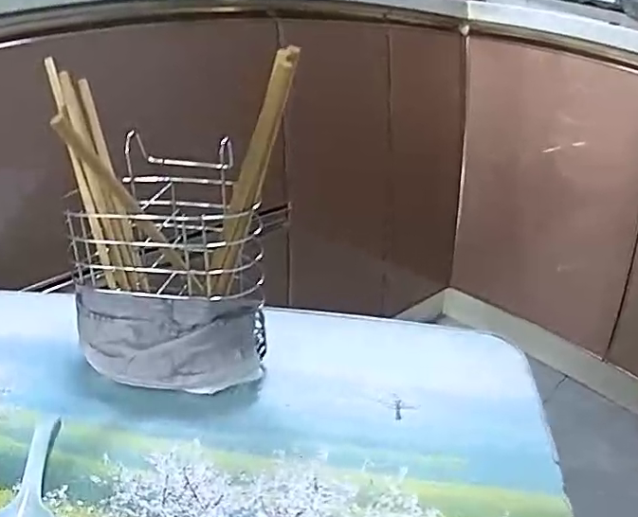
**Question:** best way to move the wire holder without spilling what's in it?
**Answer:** keep it upright, move slowly

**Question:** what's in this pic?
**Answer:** A wire basket of wooden chopsticks with a grey wrap around its base, on a table with a printed landscape, in front of reddish-brown cabinets.

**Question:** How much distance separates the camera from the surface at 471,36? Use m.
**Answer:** 1.233

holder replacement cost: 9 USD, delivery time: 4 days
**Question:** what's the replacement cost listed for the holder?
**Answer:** The listed replacement cost is 9 USD.

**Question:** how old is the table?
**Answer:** Can't tell the table's age from the photo.

